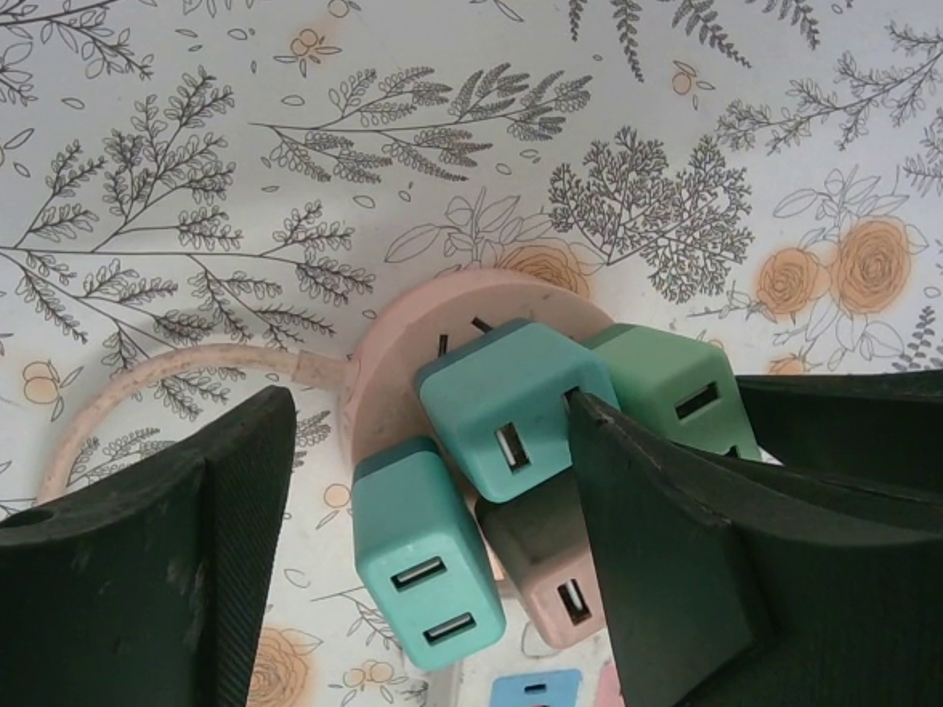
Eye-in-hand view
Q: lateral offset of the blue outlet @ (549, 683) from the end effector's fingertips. About 44 mm to the right, I think.
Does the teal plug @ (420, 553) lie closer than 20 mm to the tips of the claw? nope
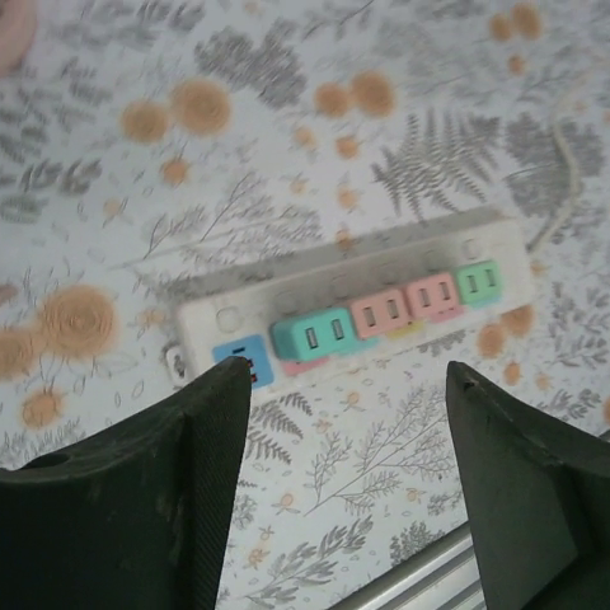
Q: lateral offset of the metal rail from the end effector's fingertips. About 79 mm to the right, I think.
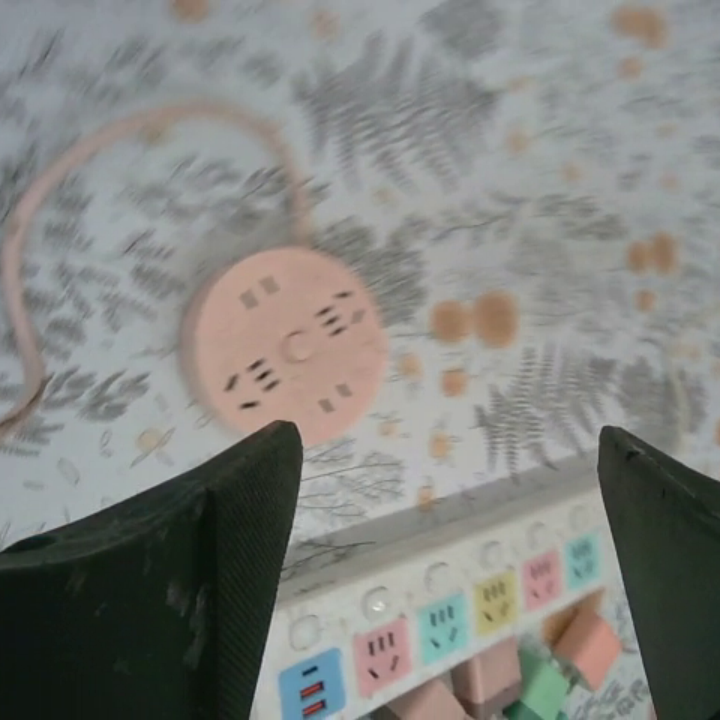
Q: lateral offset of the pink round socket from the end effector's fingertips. About 81 mm to the left, I think.
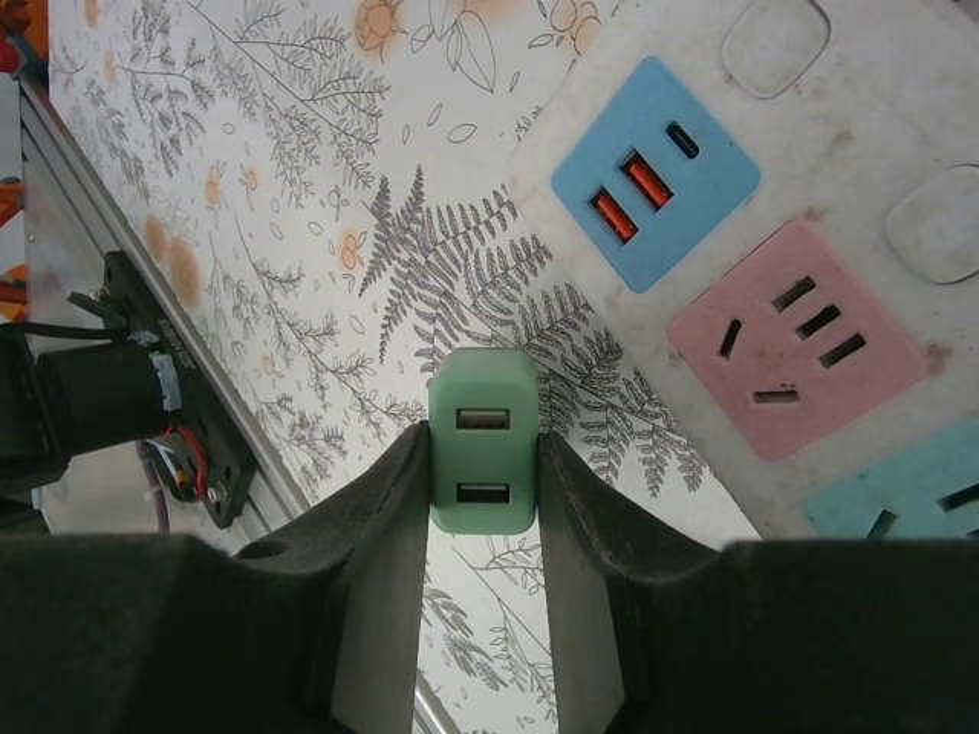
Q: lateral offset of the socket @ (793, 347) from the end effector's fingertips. About 56 mm to the right, I think.
